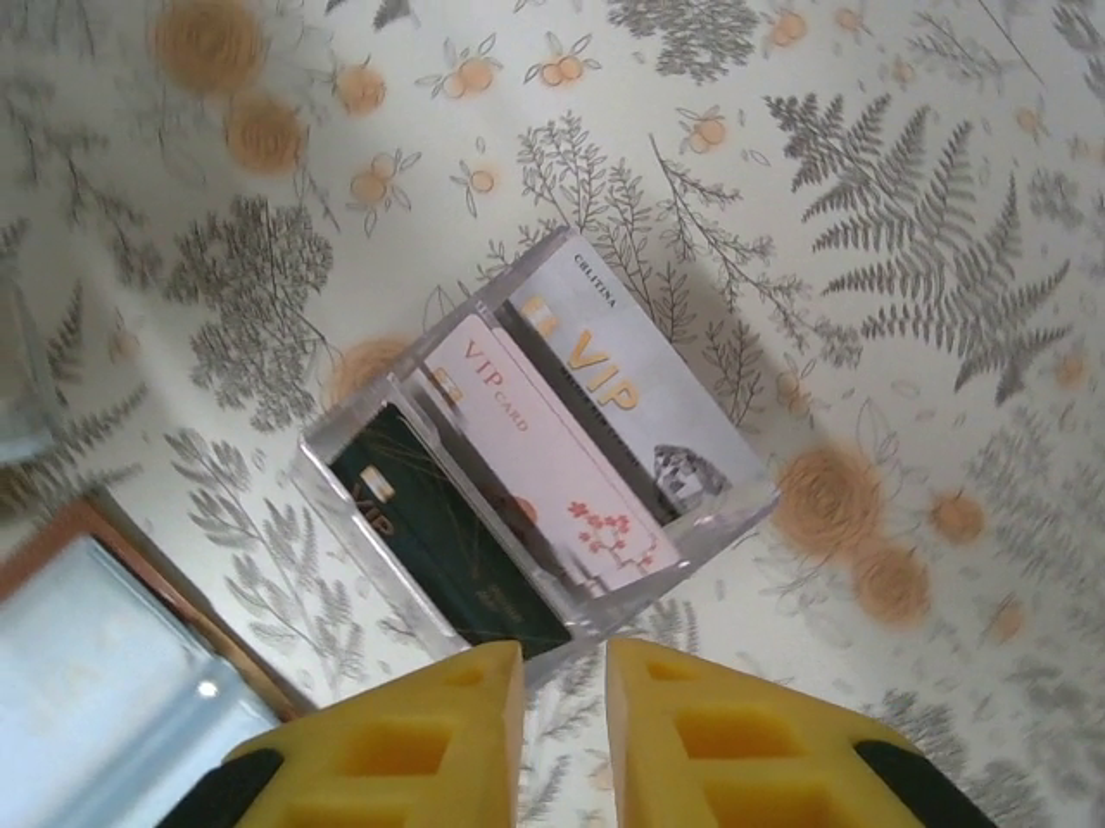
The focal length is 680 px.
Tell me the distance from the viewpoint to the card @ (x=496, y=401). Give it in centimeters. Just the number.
20.1
